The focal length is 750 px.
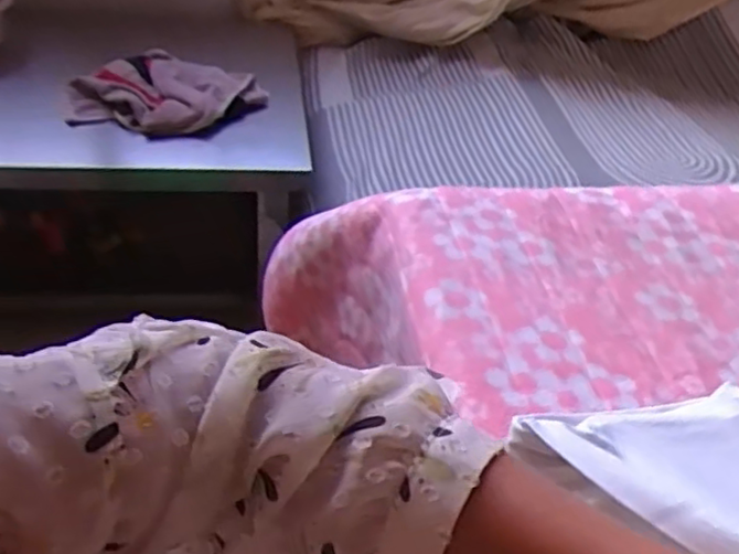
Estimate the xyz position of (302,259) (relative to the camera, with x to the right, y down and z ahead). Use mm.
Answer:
(-68, -17, 759)

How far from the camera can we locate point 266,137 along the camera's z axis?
1233mm

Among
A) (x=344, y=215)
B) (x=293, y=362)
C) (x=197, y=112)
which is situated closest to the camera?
(x=293, y=362)

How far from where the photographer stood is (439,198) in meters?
0.628

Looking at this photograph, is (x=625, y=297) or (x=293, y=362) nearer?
(x=293, y=362)

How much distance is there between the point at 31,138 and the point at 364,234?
29.93 inches

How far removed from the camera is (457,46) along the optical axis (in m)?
1.495

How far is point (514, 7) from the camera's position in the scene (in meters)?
1.688

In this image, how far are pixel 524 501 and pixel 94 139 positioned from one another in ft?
3.486

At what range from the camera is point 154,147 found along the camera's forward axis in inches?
45.50

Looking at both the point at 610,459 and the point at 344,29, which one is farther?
the point at 344,29

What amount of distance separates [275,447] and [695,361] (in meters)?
0.314

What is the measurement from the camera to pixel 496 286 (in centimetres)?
54.3

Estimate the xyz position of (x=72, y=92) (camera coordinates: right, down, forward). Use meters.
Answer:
(-0.485, -0.301, 1.223)

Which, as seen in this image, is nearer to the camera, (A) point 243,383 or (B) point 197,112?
(A) point 243,383

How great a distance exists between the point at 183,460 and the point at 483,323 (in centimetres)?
25.8

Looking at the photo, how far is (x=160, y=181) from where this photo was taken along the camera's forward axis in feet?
3.722

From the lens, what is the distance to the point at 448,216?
609mm

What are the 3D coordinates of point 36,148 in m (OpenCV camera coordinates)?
(-0.522, -0.202, 1.177)

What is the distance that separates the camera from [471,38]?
1.548 metres

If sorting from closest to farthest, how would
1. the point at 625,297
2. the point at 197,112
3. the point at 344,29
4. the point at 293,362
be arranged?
1. the point at 293,362
2. the point at 625,297
3. the point at 197,112
4. the point at 344,29

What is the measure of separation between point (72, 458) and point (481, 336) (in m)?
0.291

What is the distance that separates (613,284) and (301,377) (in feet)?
1.017
